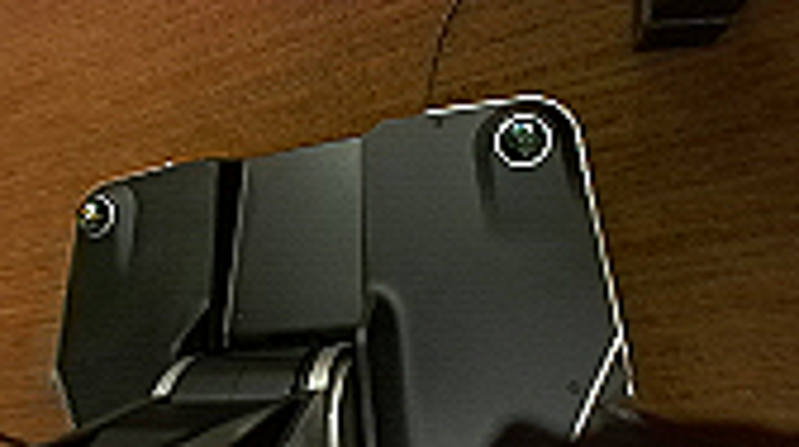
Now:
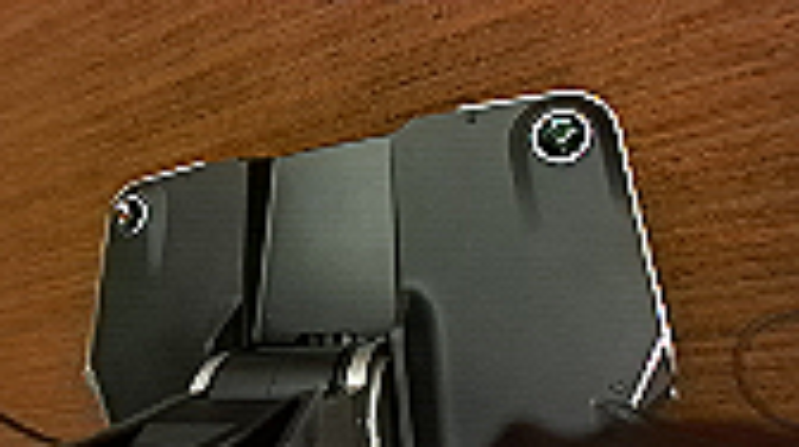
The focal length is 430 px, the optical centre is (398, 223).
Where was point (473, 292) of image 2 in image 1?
[437, 294]
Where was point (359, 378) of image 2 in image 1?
[320, 382]
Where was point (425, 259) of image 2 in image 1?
[391, 261]
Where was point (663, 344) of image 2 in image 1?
[619, 342]
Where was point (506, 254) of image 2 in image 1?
[470, 257]
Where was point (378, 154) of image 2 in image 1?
[349, 155]
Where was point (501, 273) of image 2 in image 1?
[465, 275]
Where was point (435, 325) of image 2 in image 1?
[399, 327]
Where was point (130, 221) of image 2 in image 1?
[97, 221]
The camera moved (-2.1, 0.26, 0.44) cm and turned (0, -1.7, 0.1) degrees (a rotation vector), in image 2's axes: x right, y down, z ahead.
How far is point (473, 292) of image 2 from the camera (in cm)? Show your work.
In image 1: (437, 294)
Lens distortion: small
With the camera's turn undone = (437, 294) rotated by (0, 1.7, -0.1) degrees = (450, 294)
Parallax in x = 450 - 473 = -23 px
Pixels from centre = 450 - 398 = 52 px
Depth = (focal length × move right - pixels from centre × move ahead) / parallax = (430 × (-2.1) - 52 × 0.44) / (-23) = (-903 - 22.88) / (-23) = -925.88 / (-23) = 40.3 cm
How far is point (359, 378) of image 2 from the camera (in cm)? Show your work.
In image 1: (320, 382)
Lens distortion: small
With the camera's turn undone = (320, 382) rotated by (0, 1.7, -0.1) degrees = (333, 381)
Parallax in x = 333 - 359 = -26 px
Pixels from centre = 333 - 398 = -65 px
Depth = (focal length × move right - pixels from centre × move ahead) / parallax = (430 × (-2.1) - (-65) × 0.44) / (-26) = (-903 - (-28.6)) / (-26) = -874.4 / (-26) = 33.6 cm
